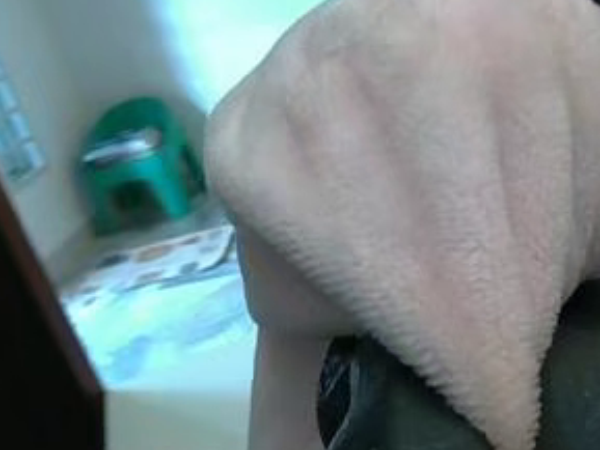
The camera sees the surface at (542,156) at a depth of 0.077 m.
The estimated depth of the surface at (405,231) from the camera is 0.073 m.
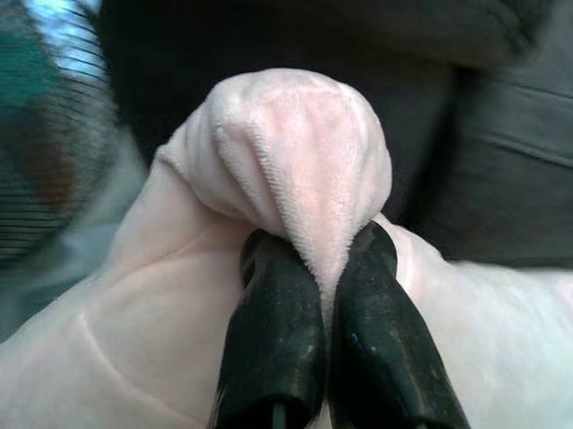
The camera sees the surface at (286,267) at a depth of 0.065 m.
The estimated depth of the surface at (466,232) from the camera is 0.298 m.
